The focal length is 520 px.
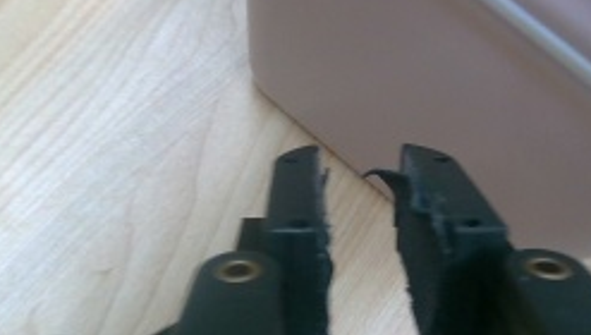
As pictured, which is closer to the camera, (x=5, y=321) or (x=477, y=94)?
(x=477, y=94)

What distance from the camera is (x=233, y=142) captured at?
0.725 ft

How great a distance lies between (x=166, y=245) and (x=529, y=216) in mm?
134

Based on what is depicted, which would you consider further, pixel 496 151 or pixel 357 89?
pixel 357 89

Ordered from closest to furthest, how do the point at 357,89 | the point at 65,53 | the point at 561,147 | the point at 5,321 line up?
the point at 561,147
the point at 357,89
the point at 5,321
the point at 65,53

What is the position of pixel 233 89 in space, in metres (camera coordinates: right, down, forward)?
(-0.026, -0.033, 0.229)

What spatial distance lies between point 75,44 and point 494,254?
20.5 centimetres

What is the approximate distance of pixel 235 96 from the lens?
0.23 meters

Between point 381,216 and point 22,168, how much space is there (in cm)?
14.5

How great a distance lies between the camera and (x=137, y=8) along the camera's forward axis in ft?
0.78

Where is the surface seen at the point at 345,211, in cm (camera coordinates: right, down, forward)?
(2.1, 1.9, 21.5)

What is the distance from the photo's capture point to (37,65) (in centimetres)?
22.5

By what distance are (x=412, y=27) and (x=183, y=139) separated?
12.6cm

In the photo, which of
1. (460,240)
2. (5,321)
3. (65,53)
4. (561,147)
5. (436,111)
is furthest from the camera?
(65,53)

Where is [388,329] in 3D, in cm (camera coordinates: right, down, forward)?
(3.7, 6.4, 20.2)

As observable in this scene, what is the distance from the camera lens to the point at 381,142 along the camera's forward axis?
0.577 feet

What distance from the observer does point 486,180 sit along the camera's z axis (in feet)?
0.47

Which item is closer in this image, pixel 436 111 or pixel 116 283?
pixel 436 111

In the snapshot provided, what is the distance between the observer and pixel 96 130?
0.715ft

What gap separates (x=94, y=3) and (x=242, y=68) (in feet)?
0.23

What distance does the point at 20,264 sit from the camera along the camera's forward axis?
0.652 feet

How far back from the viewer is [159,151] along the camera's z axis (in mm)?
217

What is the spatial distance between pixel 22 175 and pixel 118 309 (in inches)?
2.59
